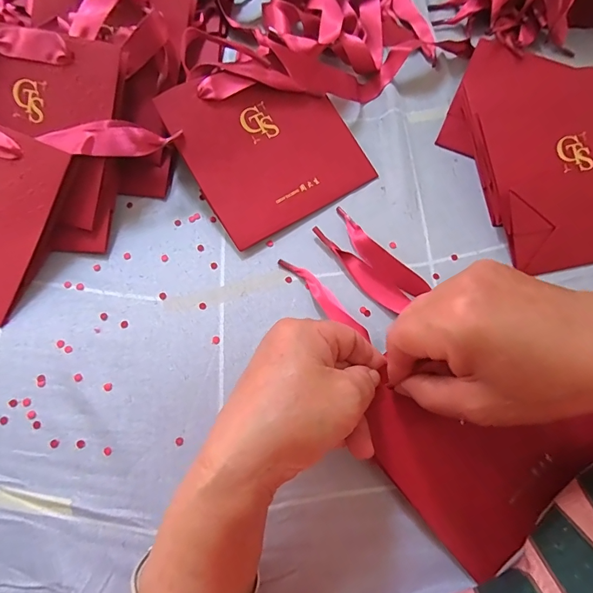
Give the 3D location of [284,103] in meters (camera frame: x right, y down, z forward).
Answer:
(-0.010, -0.166, 0.344)

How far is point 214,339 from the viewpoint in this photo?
0.292 m

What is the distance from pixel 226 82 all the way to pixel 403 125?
0.537 ft

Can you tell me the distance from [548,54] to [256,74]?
1.020 feet

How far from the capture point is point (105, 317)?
0.299m

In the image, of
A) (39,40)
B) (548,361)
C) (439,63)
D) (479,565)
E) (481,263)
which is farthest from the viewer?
(439,63)

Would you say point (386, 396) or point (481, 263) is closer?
point (481, 263)

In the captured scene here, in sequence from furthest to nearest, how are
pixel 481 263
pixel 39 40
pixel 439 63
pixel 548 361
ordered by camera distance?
pixel 439 63, pixel 39 40, pixel 481 263, pixel 548 361

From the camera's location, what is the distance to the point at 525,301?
18.4cm

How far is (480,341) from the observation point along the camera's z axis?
177 millimetres

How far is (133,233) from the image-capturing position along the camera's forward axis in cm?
32.6

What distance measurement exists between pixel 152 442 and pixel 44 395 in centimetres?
8.5

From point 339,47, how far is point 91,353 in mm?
344

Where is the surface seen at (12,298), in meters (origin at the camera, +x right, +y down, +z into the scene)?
(-0.215, 0.001, 0.301)

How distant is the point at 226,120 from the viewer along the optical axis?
0.329 m

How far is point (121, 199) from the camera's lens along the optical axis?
0.335m

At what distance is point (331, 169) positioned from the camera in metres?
0.339

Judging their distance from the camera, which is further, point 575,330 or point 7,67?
point 7,67

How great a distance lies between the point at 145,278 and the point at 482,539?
0.951 feet

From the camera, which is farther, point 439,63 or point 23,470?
point 439,63

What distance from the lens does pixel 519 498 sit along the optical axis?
0.250 meters

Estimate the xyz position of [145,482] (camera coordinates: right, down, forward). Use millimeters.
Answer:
(-97, 119, 256)

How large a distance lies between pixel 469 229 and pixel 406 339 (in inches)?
6.82
